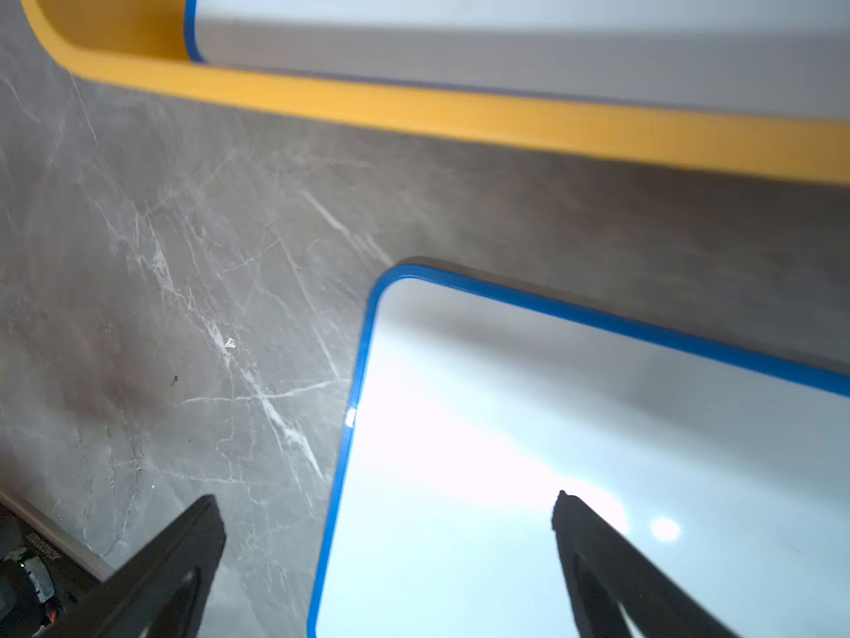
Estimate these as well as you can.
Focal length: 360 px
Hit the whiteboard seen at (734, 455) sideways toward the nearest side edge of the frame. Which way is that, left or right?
right
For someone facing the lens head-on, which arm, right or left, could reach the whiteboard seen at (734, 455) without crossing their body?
left
